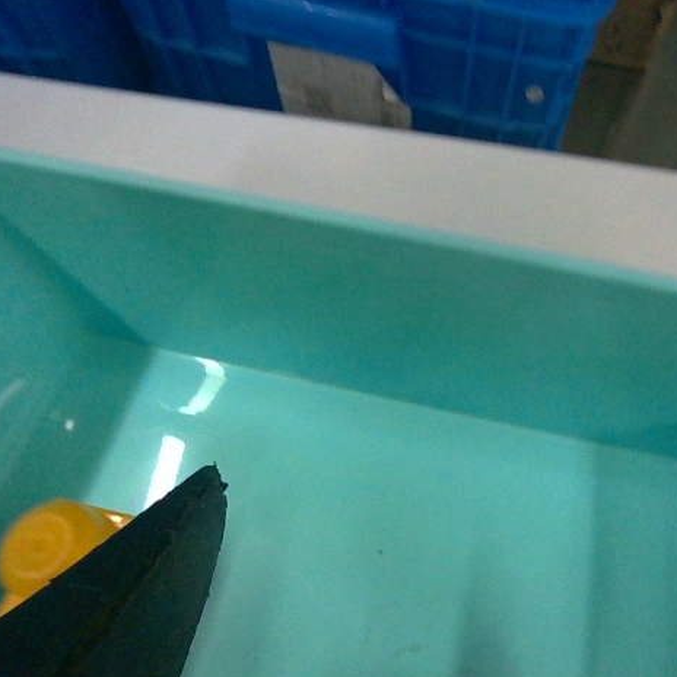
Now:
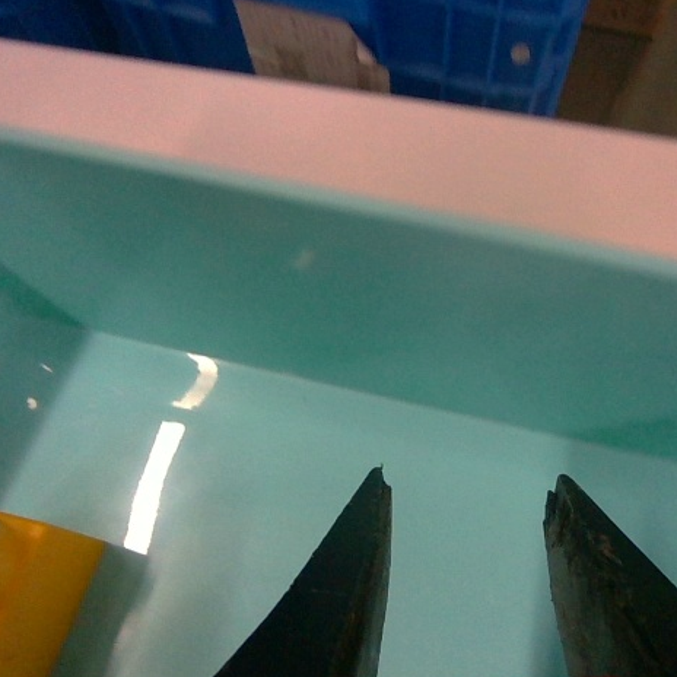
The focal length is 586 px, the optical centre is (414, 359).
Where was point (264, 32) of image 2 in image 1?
[295, 73]
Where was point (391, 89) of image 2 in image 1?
[412, 125]
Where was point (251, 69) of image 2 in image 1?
[280, 106]
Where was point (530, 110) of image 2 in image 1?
[541, 144]
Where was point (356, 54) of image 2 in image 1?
[381, 93]
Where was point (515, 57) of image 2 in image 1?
[530, 97]
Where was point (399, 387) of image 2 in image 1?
[441, 396]
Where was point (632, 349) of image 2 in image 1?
[657, 357]
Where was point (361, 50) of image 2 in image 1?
[386, 89]
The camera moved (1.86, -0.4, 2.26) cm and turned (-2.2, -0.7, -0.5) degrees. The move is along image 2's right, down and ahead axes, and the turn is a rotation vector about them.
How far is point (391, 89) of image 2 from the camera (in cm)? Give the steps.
Same point in image 1: (412, 125)
Lens distortion: small
Without the rotation = (412, 125) rotated by (2.2, 0.7, 0.5) degrees = (421, 99)
Shift in x = 421 − 391 = 30 px
Pixels from centre = 421 − 414 = 7 px
Depth = (focal length × move right − pixels from centre × move ahead) ÷ shift = (586 × 1.86 − 7 × 2.26) ÷ 30 = (1089.96 − 15.82) ÷ 30 = 1074.14 ÷ 30 = 35.8 cm
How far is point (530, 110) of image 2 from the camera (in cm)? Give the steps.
Same point in image 1: (541, 144)
Lens distortion: small
Without the rotation = (541, 144) rotated by (2.2, 0.7, 0.5) degrees = (552, 119)
Shift in x = 552 − 530 = 22 px
Pixels from centre = 552 − 414 = 138 px
Depth = (focal length × move right − pixels from centre × move ahead) ÷ shift = (586 × 1.86 − 138 × 2.26) ÷ 22 = (1089.96 − 311.88) ÷ 22 = 778.08 ÷ 22 = 35.4 cm
